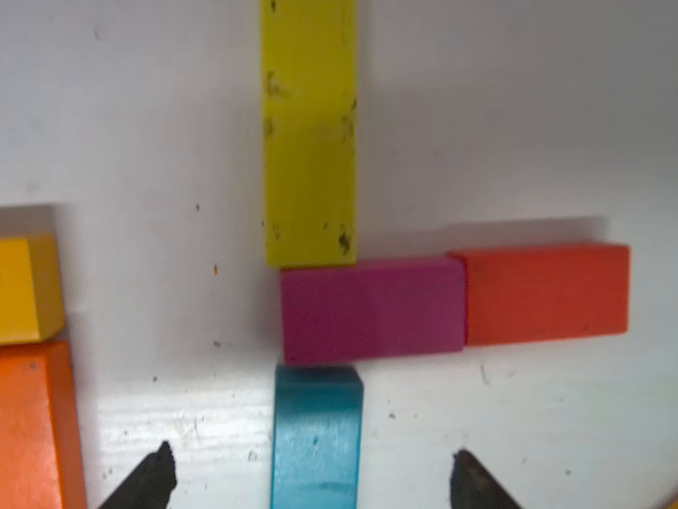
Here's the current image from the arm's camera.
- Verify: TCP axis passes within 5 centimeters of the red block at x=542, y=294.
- No
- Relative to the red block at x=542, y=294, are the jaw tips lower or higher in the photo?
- Lower
